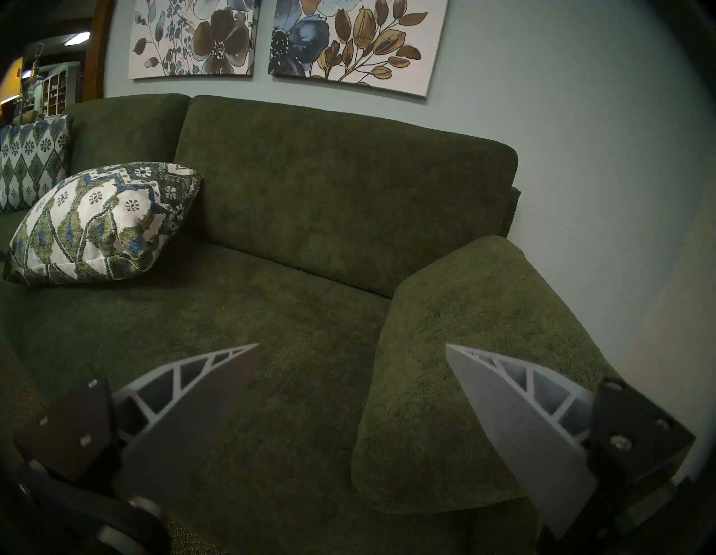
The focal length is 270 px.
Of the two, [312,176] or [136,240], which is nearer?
[136,240]

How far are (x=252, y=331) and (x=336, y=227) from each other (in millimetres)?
334

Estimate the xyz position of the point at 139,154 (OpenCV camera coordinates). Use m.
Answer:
(-0.712, -0.402, 0.792)

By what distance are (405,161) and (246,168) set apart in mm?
434

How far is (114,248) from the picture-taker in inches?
17.69

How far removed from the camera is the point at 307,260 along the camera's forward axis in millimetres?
739

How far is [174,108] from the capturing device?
0.787 m

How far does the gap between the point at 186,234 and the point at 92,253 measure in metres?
0.386

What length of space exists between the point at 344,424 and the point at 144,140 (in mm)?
1034

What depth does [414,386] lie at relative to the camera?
0.961ft

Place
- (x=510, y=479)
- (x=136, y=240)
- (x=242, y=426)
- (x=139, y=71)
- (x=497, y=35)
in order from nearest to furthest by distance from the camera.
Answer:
(x=510, y=479), (x=242, y=426), (x=136, y=240), (x=497, y=35), (x=139, y=71)

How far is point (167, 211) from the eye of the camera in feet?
1.829

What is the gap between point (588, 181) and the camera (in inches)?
32.86

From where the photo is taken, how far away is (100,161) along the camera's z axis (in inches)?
32.66

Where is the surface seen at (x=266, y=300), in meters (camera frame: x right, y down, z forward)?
(-0.194, 0.056, 0.602)

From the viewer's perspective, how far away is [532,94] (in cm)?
77.7

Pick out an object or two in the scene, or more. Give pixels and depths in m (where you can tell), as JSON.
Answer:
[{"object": "dark green sofa", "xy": [329, 194], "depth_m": 0.689}, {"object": "padded armrest", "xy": [477, 302], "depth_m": 0.351}, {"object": "diamond lattice", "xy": [33, 154]}, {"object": "throw pillow", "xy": [96, 228], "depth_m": 0.425}]

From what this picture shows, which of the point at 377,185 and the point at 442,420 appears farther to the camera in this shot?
the point at 377,185
